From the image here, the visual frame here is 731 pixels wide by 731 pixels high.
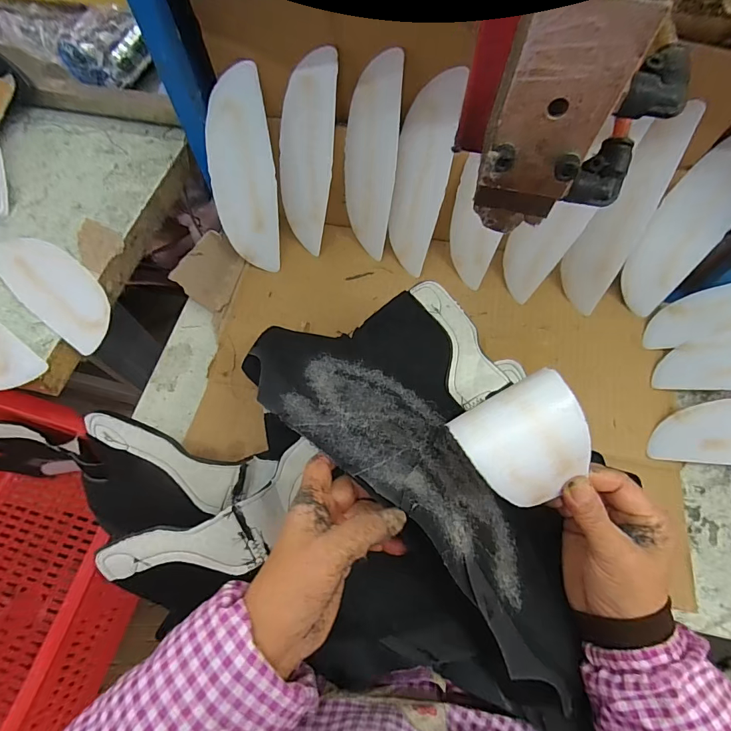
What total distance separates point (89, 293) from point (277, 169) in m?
0.263

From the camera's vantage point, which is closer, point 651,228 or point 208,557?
point 208,557

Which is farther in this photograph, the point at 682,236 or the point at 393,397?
the point at 682,236

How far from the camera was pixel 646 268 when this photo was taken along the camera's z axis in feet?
1.588

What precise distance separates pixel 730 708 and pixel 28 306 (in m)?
0.691

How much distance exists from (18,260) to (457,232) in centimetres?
53.1

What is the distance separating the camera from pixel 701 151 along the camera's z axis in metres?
0.421

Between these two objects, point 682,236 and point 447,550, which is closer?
point 447,550

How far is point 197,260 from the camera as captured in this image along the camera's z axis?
52.7cm

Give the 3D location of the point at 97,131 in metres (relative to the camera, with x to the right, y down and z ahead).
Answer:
(-0.396, -0.346, 0.600)

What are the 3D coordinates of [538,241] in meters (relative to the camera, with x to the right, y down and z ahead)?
(0.204, -0.146, 0.479)

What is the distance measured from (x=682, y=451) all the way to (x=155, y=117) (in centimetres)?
81.0

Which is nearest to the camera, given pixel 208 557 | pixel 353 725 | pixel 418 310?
pixel 353 725

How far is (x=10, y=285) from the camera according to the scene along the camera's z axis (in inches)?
18.39

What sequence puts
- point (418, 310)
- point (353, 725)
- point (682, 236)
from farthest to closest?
1. point (682, 236)
2. point (418, 310)
3. point (353, 725)

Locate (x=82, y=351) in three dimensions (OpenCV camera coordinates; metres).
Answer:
(-0.301, -0.015, 0.432)

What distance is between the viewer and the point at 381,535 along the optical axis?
250mm

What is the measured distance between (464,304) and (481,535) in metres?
0.300

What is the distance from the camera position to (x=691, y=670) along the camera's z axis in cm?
24.6

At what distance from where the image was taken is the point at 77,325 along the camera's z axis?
44.2 centimetres

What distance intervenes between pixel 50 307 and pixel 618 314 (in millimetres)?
669

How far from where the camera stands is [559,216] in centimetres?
45.6

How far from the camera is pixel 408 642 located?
1.029 feet
